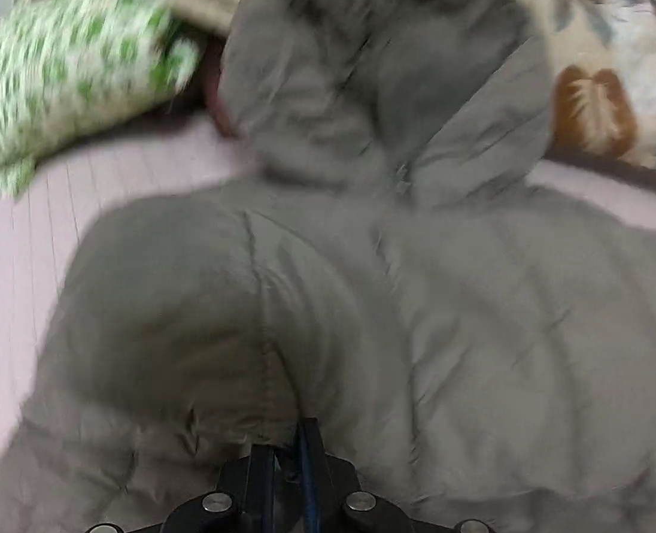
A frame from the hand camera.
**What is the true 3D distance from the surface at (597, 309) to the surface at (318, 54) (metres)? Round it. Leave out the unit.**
0.27

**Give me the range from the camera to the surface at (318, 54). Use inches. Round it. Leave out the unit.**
10

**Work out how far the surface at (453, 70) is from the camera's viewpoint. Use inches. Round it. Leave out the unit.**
11

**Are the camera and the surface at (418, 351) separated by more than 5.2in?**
Yes.

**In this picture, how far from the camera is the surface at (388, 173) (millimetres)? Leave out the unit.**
290

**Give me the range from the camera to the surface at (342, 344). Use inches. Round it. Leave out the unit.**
7

